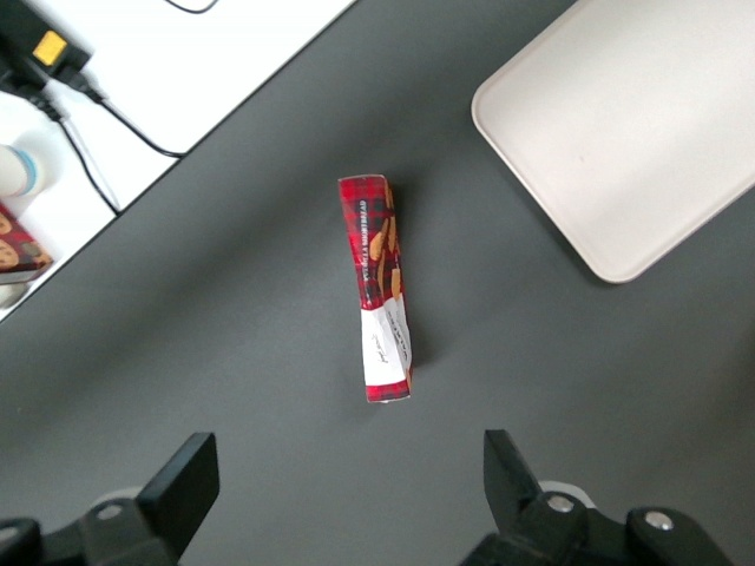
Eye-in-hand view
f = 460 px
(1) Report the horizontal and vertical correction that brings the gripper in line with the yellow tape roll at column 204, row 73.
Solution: No yellow tape roll visible
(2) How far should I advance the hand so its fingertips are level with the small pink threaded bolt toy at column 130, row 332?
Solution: No small pink threaded bolt toy in this image
(3) Report the distance the cookie box at column 380, row 288 lies ahead of the fingertips along the gripper's heading.
Solution: 0.270m
